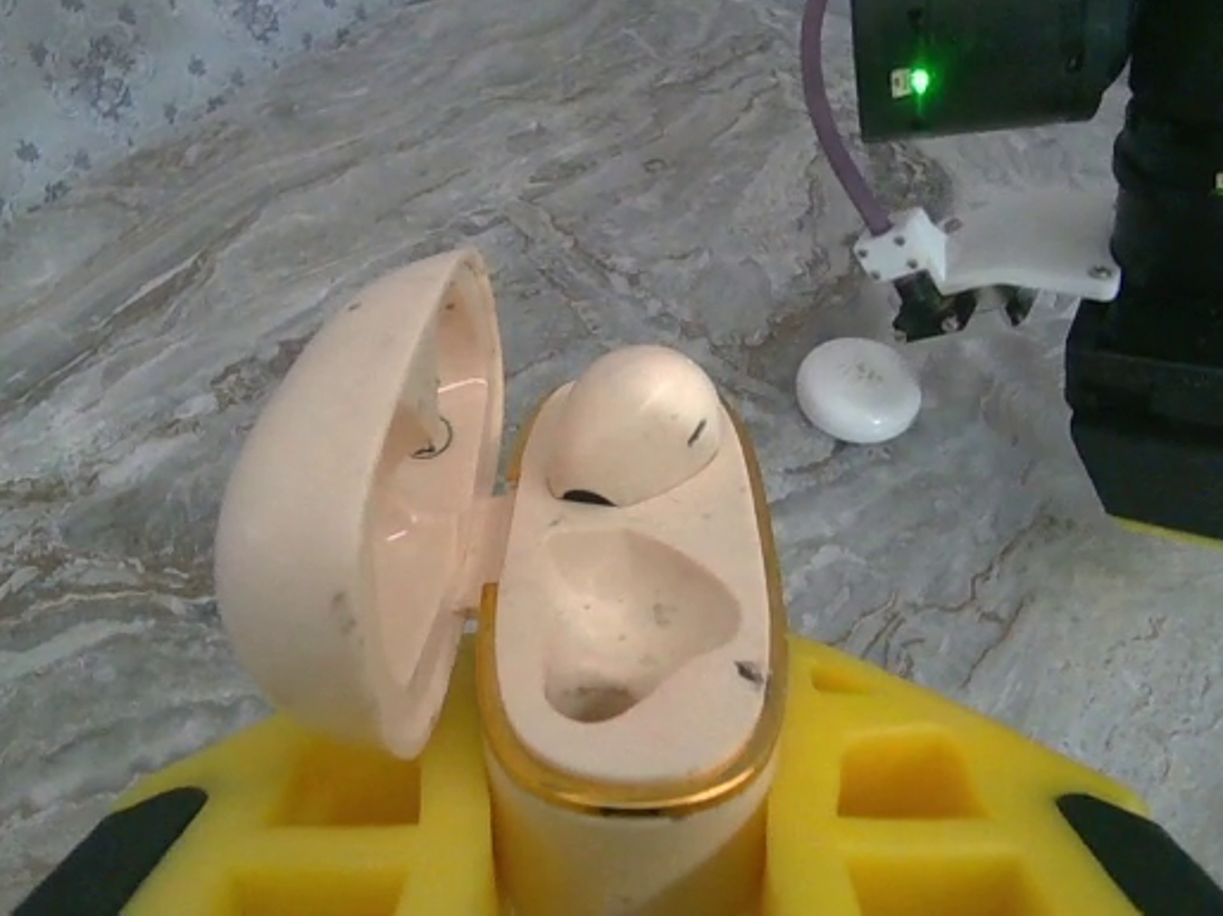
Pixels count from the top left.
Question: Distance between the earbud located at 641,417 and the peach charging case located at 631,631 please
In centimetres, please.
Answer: approx. 2 cm

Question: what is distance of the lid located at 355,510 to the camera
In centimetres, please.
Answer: approx. 6 cm

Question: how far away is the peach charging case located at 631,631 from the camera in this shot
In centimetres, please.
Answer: approx. 7 cm

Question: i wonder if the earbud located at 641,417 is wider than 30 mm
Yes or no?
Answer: no

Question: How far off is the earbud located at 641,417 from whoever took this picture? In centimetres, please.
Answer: approx. 8 cm

